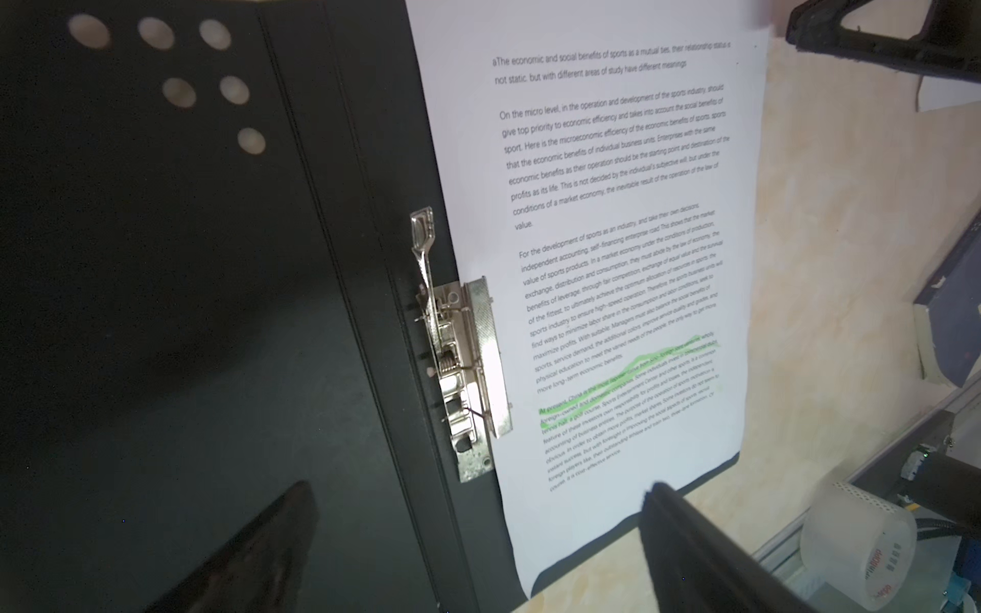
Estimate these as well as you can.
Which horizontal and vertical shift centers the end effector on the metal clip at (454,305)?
Correction is 0.9 cm to the left and 2.0 cm up.
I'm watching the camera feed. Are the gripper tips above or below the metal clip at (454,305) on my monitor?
In the picture, the gripper tips are below the metal clip at (454,305).
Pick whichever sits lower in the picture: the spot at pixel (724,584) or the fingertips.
In the picture, the spot at pixel (724,584) appears lower than the fingertips.
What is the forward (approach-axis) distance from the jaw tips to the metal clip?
Close to 7.6 cm.
